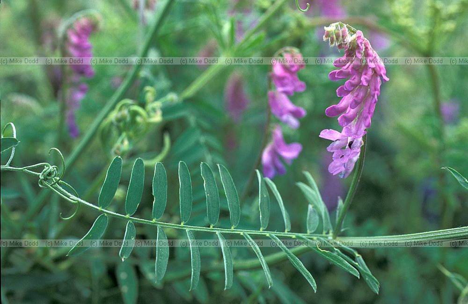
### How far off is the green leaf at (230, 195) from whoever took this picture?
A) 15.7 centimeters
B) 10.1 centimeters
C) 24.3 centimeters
C

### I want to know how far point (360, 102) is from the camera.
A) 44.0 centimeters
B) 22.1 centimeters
B

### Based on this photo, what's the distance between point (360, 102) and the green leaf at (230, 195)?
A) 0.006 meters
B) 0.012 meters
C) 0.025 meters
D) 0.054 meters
D

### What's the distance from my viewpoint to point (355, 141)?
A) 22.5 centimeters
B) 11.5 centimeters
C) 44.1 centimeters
A

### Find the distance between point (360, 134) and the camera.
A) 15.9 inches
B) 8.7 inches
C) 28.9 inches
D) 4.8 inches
B

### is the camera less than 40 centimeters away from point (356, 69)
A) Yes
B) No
A

